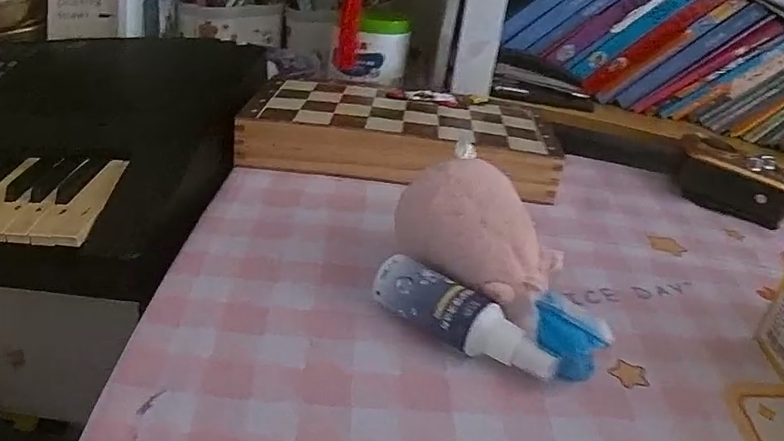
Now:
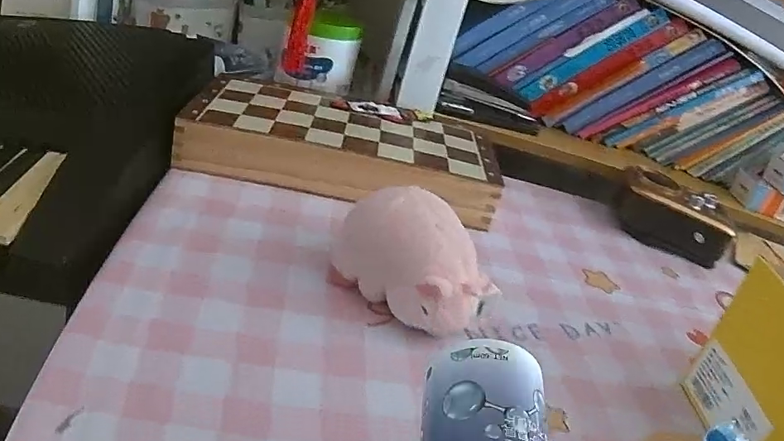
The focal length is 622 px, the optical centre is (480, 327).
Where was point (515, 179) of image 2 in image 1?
[574, 155]
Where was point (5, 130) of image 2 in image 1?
[65, 142]
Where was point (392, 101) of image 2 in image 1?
[447, 88]
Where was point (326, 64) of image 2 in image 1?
[378, 58]
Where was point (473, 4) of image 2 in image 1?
out of view
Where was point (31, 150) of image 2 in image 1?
[93, 159]
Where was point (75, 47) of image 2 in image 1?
[126, 61]
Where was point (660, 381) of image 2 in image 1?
[734, 335]
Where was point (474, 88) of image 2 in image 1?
[526, 70]
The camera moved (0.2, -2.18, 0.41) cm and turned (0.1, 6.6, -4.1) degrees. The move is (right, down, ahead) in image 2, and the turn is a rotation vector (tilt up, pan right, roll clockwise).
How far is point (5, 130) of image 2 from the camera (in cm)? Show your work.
In image 1: (65, 142)
Lens distortion: too large to triangulate
Estimated depth ≈ 39.1 cm
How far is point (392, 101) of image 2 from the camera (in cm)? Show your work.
In image 1: (447, 88)
Lens distortion: too large to triangulate
Estimated depth ≈ 63.4 cm
